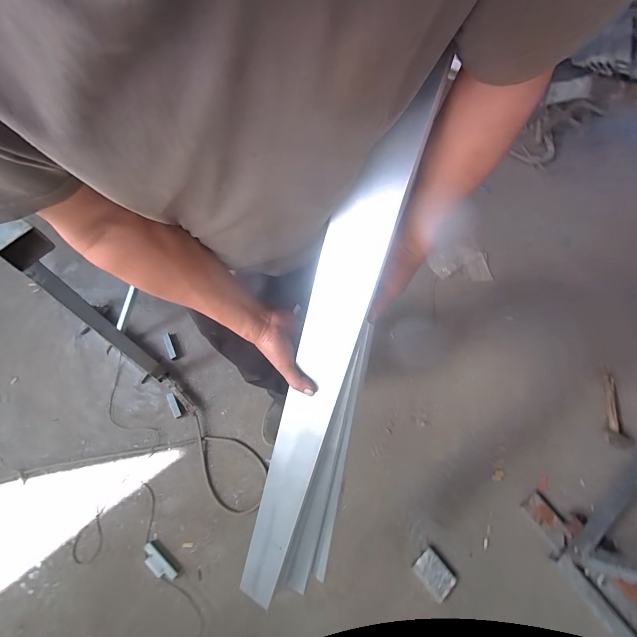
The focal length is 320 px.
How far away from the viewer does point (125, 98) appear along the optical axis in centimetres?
17.4

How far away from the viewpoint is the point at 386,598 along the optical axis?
1045 mm

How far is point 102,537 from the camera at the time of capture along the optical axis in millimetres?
1085

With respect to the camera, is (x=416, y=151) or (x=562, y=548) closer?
(x=416, y=151)

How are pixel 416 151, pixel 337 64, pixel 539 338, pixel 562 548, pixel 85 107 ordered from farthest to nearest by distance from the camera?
pixel 539 338 > pixel 562 548 > pixel 416 151 > pixel 337 64 > pixel 85 107

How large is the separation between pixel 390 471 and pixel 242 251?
111.8cm

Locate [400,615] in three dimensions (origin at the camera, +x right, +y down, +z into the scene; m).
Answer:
(0.258, 0.935, 1.011)

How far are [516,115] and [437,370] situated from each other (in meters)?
1.23

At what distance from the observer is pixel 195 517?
1.12m

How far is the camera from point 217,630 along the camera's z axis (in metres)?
0.99

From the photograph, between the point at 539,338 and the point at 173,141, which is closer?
the point at 173,141

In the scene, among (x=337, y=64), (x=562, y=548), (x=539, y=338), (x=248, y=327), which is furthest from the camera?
(x=539, y=338)

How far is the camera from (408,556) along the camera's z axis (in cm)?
110.1

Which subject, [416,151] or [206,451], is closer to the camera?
[416,151]

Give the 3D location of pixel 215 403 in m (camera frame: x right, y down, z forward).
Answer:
(-0.408, 0.339, 1.274)

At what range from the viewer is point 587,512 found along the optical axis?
4.002ft

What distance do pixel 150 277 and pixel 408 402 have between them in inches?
45.85

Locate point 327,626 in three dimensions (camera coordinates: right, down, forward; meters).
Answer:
(0.029, 0.974, 1.013)

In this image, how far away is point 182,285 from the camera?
0.40 metres

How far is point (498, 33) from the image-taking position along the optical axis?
8.32 inches

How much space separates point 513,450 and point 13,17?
1609mm

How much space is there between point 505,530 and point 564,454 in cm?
48.6

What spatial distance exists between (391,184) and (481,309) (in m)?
1.45
